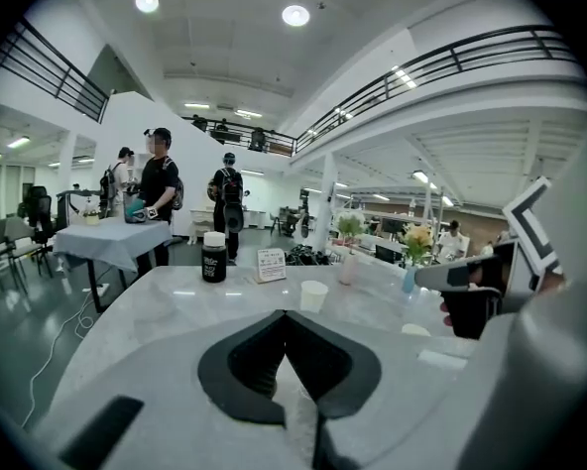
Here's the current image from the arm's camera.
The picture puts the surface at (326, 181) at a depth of 10.3 feet.
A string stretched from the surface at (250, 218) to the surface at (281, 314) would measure 17.6 feet.
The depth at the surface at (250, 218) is 17.1 feet.
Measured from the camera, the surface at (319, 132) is 12.1 feet away.
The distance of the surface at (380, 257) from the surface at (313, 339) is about 10.2 feet.
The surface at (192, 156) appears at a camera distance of 8.4 feet.
